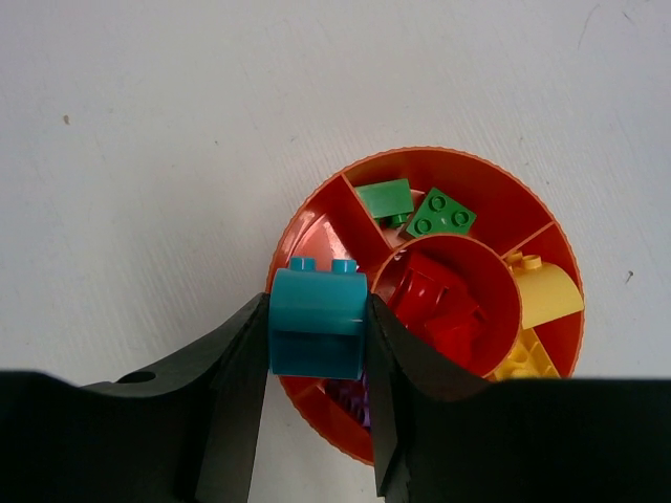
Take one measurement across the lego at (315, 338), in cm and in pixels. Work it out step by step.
Actual size ≈ 3.7 cm
Endpoints: (313, 377), (320, 271)
Apparent size = √((320 - 313)² + (377 - 271)²) = 106 px
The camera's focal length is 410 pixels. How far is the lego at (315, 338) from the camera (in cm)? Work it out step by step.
Distance = focal length × actual size / apparent size = 410 × 3.7 / 106 = 14.3 cm
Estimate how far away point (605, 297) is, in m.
0.291
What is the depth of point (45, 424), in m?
0.036
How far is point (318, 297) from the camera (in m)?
0.136
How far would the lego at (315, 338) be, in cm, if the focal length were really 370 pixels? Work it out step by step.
Distance = focal length × actual size / apparent size = 370 × 3.7 / 106 = 12.9 cm
